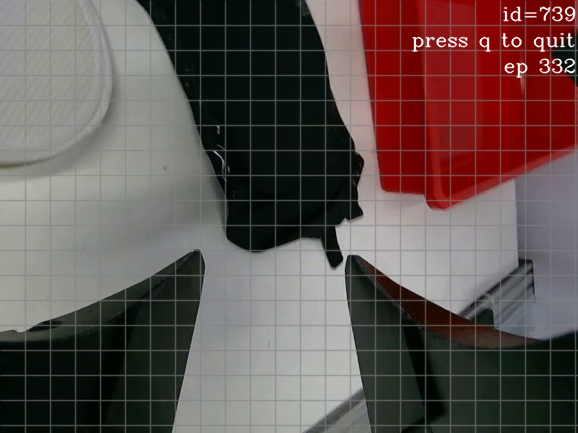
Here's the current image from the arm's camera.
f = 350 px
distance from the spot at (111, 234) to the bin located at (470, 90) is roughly 509 millimetres
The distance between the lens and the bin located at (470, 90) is 508 millimetres.
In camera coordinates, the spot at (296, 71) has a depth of 272 millimetres.
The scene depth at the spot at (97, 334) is 70 millimetres.
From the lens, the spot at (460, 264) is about 521 millimetres away.
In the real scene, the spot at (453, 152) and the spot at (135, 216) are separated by 429 millimetres, point to point.
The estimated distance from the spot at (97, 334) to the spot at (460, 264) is 540 millimetres.
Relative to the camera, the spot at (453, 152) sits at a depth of 493 millimetres.
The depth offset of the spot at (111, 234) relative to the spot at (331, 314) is -129 millimetres.
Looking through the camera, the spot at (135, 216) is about 247 millimetres away.
